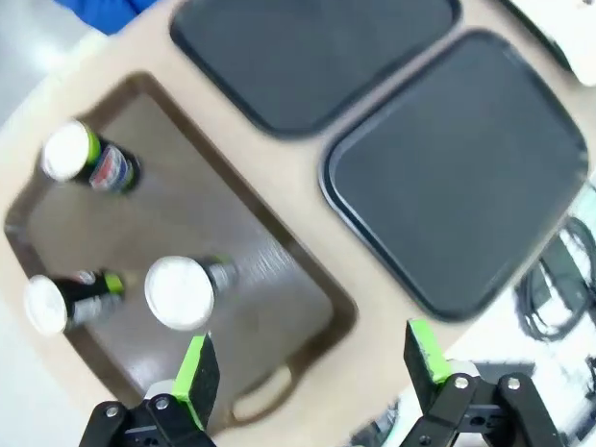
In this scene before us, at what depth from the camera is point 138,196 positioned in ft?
1.194

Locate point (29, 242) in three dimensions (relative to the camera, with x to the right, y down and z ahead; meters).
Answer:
(-0.352, 0.024, 0.361)

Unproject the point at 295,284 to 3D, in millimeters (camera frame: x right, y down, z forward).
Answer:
(-2, 63, 360)

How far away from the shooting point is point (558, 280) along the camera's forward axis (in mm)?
501

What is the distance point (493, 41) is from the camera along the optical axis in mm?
376

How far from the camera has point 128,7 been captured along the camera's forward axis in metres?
0.396

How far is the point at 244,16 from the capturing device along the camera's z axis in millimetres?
377

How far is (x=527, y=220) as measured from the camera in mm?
367

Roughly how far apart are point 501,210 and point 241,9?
1.317ft

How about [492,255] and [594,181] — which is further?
[594,181]

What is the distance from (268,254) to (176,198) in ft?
0.386

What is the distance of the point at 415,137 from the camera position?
370mm

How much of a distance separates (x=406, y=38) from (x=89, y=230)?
0.446 m

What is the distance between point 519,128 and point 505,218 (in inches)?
4.76

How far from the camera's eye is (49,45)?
1.108 meters

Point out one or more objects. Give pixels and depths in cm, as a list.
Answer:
- silver can tops (186,290): 24.2 cm

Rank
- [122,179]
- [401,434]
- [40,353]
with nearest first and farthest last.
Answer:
[122,179]
[40,353]
[401,434]

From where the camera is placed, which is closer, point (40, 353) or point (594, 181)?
point (40, 353)
